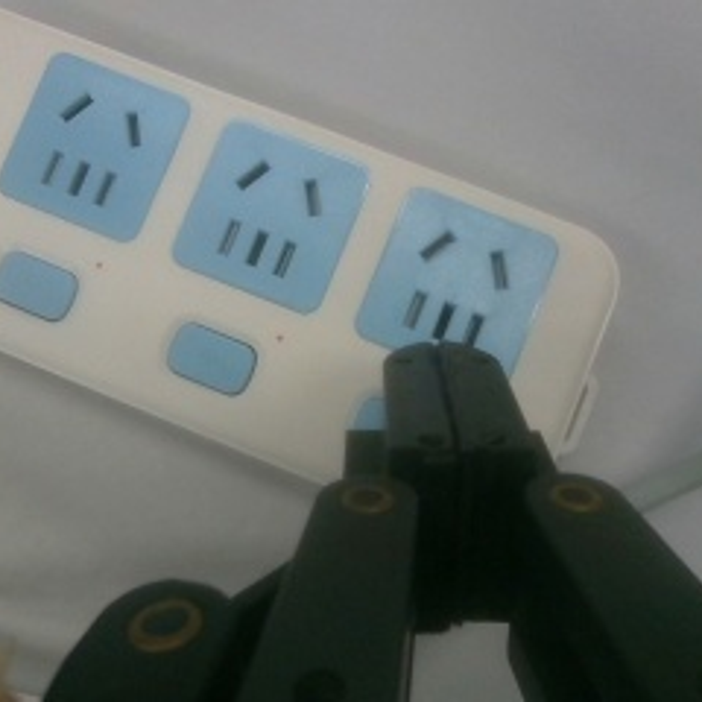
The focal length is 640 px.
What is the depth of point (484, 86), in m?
0.164
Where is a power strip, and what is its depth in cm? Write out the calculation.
Position in the image: (144, 232)
Edge pixels: (168, 418), (283, 115)
Apparent size = sqrt((283 - 168)^2 + (418 - 115)^2) = 324 px
Real size ≈ 6.8 cm
Distance from the camera = focal length * real size / apparent size = 640 * 6.8 / 324 = 13.4 cm
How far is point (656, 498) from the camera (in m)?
0.152
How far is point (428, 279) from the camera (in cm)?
13.1
